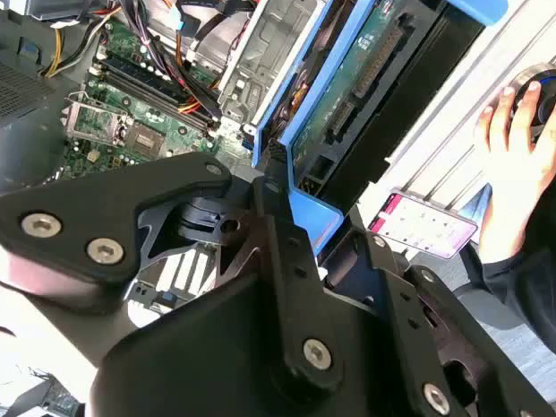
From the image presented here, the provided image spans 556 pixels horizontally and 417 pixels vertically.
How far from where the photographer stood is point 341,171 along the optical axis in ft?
0.438

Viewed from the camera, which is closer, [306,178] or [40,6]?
[306,178]

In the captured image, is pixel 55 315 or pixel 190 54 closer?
pixel 55 315

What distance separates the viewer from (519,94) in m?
0.420

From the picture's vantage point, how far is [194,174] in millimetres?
99

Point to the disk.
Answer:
[354, 88]

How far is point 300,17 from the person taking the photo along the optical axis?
0.390 m

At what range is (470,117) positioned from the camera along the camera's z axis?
1.506 ft

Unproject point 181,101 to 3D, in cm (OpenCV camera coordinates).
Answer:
(-11.4, -12.5, 41.6)

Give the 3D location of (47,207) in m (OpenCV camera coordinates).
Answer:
(-0.044, 0.000, 0.068)

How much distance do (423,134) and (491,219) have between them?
0.173 m

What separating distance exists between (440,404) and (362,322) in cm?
2.4

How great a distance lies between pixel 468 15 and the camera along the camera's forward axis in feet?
0.332

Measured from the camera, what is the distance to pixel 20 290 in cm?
6.2

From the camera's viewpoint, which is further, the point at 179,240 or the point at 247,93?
the point at 247,93

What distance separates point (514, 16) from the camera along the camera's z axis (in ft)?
1.306

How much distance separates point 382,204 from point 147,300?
352 mm

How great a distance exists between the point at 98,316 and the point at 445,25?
118 millimetres
